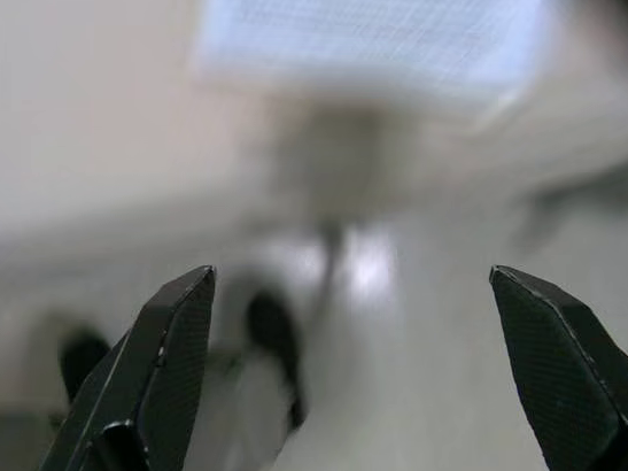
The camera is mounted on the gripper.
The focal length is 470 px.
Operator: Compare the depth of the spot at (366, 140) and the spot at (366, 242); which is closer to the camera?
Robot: the spot at (366, 140)
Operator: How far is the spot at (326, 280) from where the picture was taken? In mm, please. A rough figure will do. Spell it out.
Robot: six hundred forty-two millimetres
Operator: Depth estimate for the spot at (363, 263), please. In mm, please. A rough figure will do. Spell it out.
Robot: six hundred forty-seven millimetres
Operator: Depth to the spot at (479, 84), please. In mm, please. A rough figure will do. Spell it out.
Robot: one hundred ninety-four millimetres
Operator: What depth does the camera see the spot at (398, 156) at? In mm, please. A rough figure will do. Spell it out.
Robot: two hundred twenty-three millimetres
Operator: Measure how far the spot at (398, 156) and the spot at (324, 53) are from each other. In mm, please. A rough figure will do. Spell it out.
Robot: sixty-one millimetres
